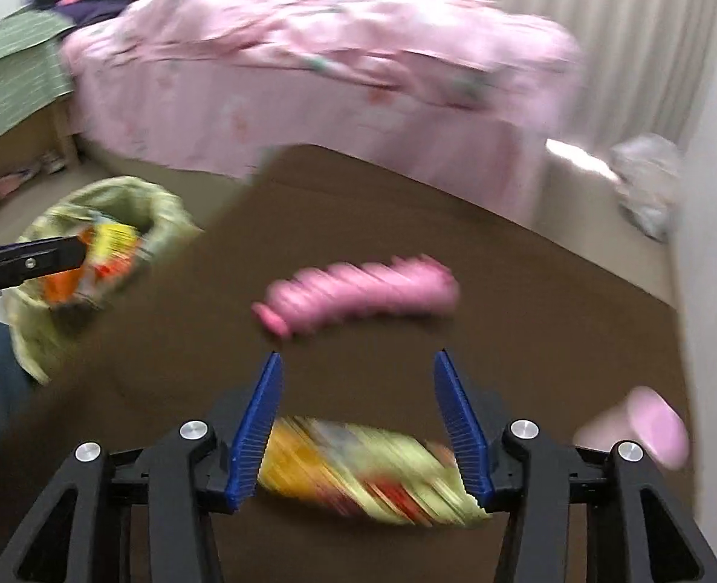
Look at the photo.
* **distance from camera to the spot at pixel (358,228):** 35.6 cm.
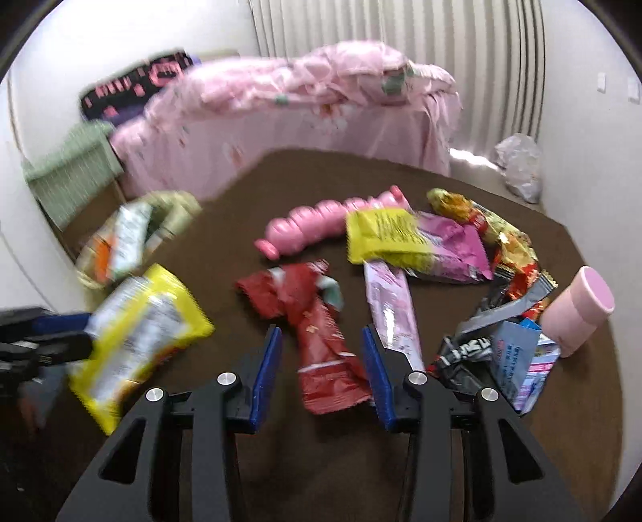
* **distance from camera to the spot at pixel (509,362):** 11.2 cm.
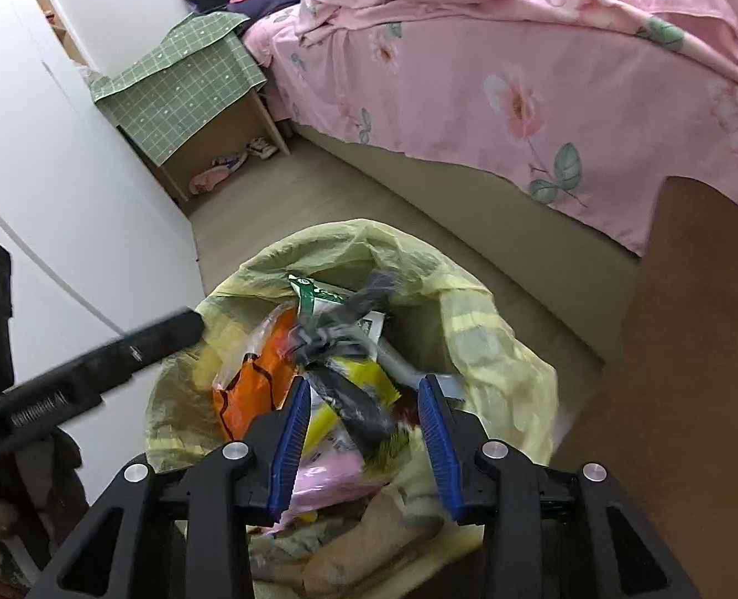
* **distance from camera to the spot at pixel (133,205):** 85.1 cm.
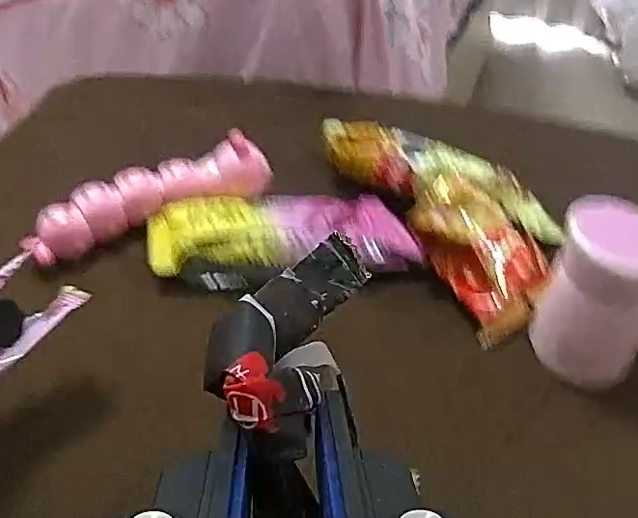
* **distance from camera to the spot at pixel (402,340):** 26.6 cm.
